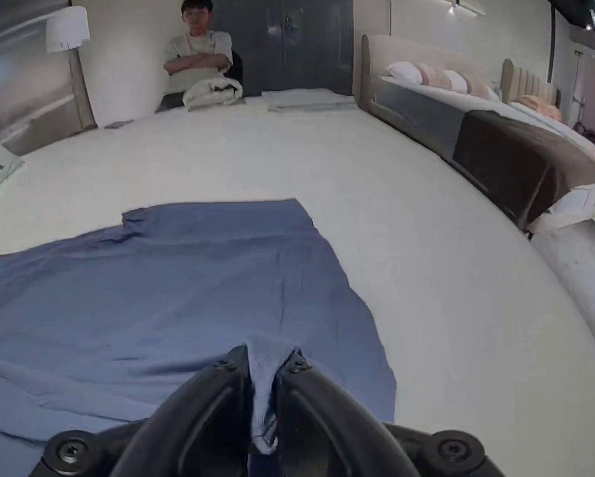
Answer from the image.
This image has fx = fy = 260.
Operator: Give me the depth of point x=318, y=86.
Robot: 2357 mm
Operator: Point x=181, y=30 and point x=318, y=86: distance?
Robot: 1471 mm
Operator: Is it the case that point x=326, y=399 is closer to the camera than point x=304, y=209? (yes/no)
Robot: Yes
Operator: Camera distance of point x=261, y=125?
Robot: 598 mm
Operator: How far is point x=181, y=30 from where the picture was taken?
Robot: 1642 mm
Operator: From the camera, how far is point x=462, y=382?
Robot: 152 mm
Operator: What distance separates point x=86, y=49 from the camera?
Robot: 1387 mm
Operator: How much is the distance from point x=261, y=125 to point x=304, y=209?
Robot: 399 mm
